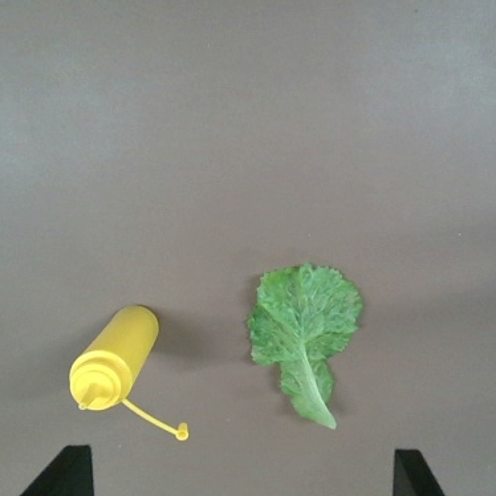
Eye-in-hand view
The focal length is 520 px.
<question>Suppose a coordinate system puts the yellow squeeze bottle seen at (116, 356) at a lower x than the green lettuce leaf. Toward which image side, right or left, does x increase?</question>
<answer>right</answer>
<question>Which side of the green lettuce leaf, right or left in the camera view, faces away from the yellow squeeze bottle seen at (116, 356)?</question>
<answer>right</answer>
